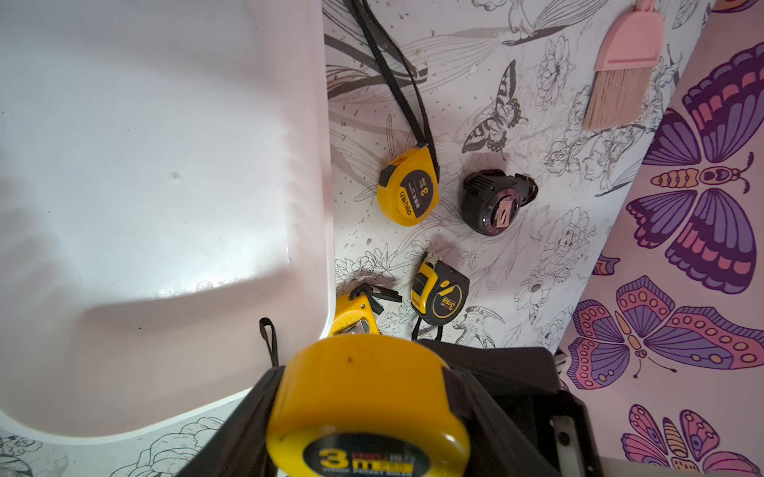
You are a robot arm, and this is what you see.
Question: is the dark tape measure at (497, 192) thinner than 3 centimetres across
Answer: No

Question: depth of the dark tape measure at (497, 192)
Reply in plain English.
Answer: Around 25.6 centimetres.

